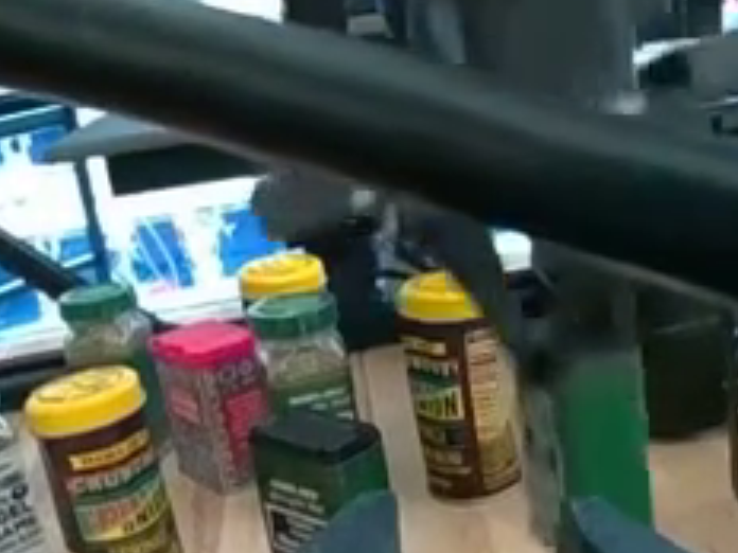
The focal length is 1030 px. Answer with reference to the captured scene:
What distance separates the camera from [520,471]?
519 mm

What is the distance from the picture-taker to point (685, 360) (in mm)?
523

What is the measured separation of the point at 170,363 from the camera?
56.4cm

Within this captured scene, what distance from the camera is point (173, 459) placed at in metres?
0.61

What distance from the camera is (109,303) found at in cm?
60.3

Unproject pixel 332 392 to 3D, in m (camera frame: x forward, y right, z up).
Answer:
(0.515, -0.018, -0.059)

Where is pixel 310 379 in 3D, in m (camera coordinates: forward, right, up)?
(0.510, -0.029, -0.052)

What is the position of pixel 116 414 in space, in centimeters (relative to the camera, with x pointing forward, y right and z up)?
(42.3, -10.4, -5.8)

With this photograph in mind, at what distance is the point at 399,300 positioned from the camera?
1.638 ft

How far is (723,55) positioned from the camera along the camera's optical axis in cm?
36.0

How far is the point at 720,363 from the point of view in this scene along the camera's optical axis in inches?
20.55

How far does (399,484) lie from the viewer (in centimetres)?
53.8
